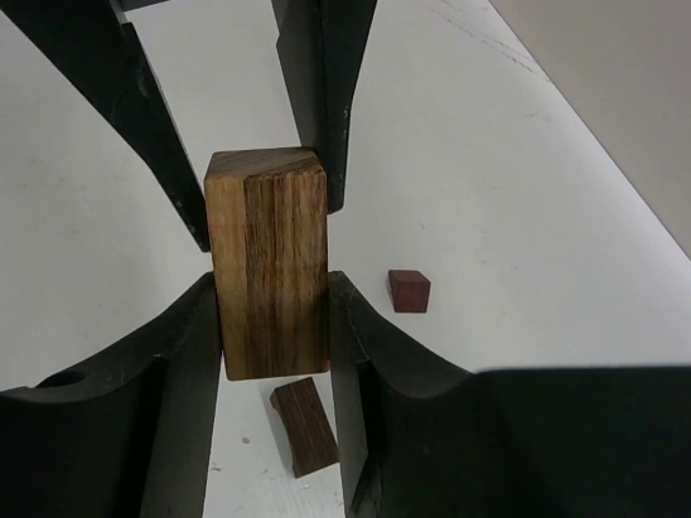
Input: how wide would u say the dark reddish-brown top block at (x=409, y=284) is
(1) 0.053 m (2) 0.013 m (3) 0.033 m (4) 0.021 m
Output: 3
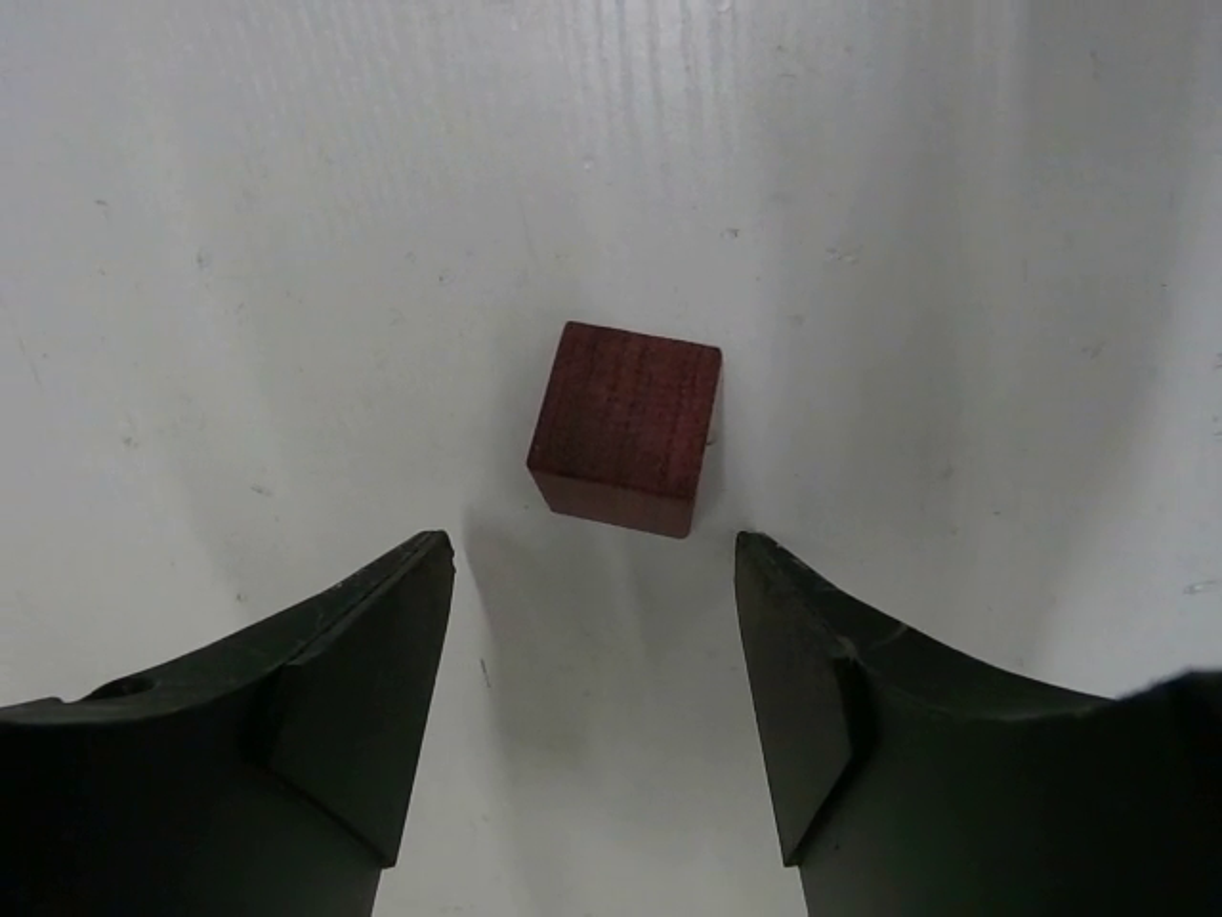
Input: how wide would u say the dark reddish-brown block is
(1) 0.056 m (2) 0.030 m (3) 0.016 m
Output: 2
